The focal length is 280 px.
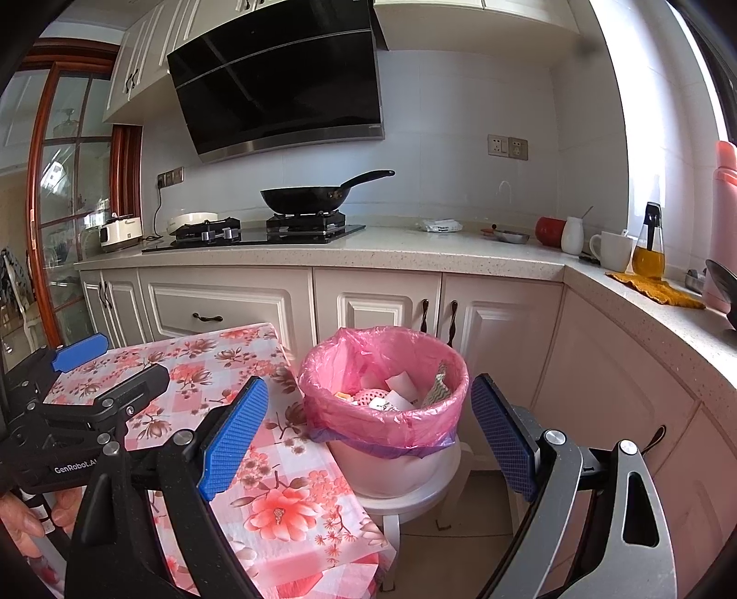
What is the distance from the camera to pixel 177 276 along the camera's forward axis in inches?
29.34

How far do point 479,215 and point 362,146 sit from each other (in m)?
0.553

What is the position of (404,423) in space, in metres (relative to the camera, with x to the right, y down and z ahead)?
(0.038, 0.136, 0.305)

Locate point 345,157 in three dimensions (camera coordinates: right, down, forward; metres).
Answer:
(-0.106, -0.609, 1.066)

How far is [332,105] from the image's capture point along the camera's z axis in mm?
861

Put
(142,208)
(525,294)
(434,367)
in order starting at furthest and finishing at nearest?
(142,208), (525,294), (434,367)

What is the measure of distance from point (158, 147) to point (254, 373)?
67.20 inches

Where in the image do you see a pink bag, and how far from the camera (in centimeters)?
(396,369), 53.3 centimeters

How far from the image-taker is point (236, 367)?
0.514 metres

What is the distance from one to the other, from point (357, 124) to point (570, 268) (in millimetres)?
872

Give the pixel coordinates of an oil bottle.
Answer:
(647, 251)

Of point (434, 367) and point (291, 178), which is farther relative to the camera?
point (291, 178)

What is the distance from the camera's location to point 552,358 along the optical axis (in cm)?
58.9

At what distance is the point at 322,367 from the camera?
0.430 m

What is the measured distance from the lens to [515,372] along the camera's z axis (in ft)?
2.105

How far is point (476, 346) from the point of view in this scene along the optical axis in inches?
25.12

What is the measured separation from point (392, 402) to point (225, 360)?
1.179 feet

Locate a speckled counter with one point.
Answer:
(415, 254)

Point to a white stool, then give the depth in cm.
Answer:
(415, 502), 38.9 cm

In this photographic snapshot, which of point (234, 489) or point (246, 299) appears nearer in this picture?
point (234, 489)

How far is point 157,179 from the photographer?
4.131 feet
